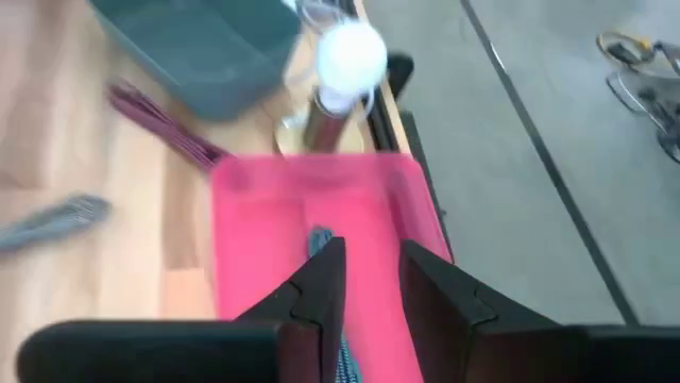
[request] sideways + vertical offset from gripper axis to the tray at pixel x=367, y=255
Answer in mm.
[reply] right 15 mm, down 121 mm
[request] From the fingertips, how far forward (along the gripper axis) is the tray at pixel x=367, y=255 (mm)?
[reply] 201 mm
